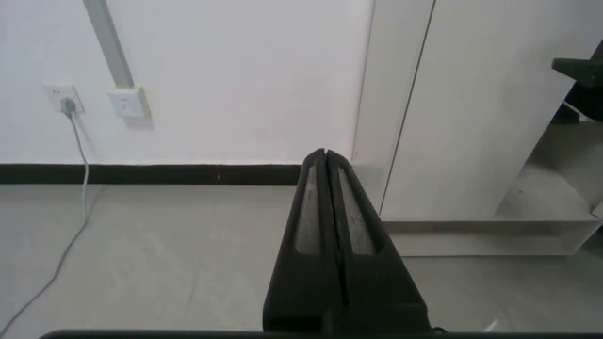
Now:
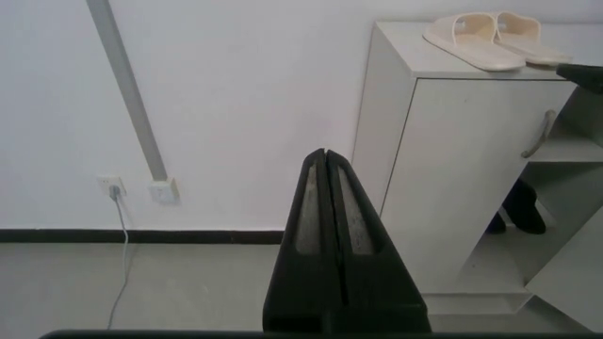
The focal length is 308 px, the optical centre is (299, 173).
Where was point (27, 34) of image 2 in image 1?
out of view
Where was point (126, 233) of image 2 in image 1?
[88, 168]
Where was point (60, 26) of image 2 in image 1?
out of view
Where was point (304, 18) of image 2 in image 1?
out of view
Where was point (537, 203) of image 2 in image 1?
out of view
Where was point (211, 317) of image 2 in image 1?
[188, 263]
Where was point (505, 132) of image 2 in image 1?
out of view
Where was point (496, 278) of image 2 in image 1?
[552, 204]
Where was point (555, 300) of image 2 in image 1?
out of view
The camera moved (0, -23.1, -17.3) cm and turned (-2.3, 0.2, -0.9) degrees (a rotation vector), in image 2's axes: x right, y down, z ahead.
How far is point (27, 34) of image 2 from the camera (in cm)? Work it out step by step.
Match in image 1: out of view, so can't triangulate
Depth by eye ≈ 59.3 cm
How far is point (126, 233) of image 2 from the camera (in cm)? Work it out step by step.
Match in image 1: (88, 168)
Lens distortion: small
With the camera's turn undone = (88, 168) rotated by (2.3, -0.2, 0.9) degrees = (86, 152)
Shift in y = 152 - 233 = -81 px
Pixels from centre = 152 - 173 = -21 px
Depth = (focal length × move down - pixels from centre × move ahead) / shift = (308 × (-23.1) - (-21) × (-17.3)) / (-81) = (-7114.8 - 363.3) / (-81) = -7478.1 / (-81) = 92.3 cm
